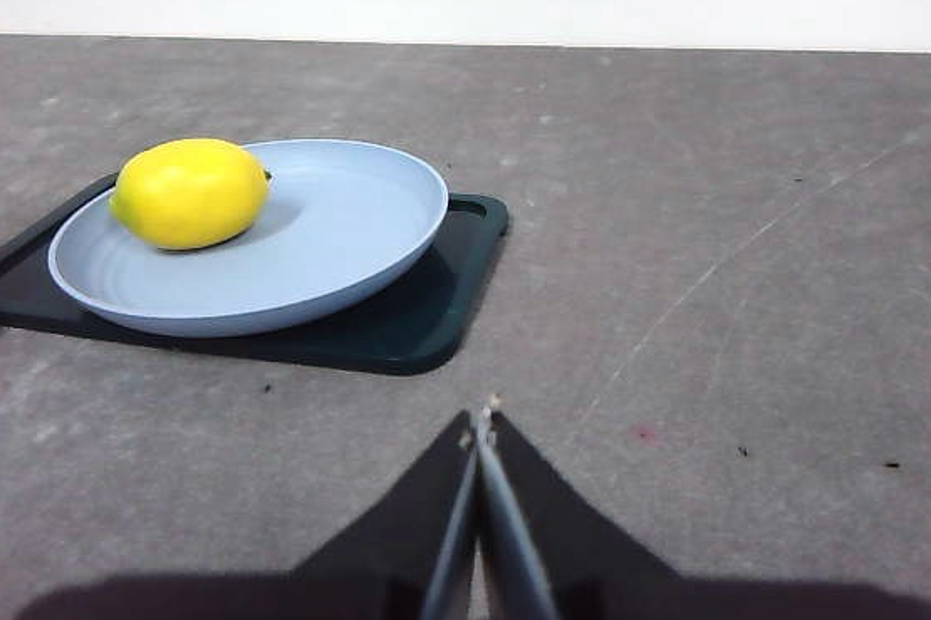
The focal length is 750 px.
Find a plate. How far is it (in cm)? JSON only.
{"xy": [353, 211], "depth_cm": 43.9}
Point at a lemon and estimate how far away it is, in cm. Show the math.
Position in the image: (188, 193)
Edges: (188, 139), (188, 248)
Size in pixels = 248 - 139 = 109 px
Real size ≈ 5.8 cm
Depth = focal length × real size / size in pixels = 750 × 5.8 / 109 = 39.9 cm
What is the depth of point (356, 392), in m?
0.325
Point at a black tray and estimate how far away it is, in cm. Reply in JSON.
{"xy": [405, 329], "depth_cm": 35.1}
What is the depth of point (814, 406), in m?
0.307
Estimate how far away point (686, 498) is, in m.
0.271
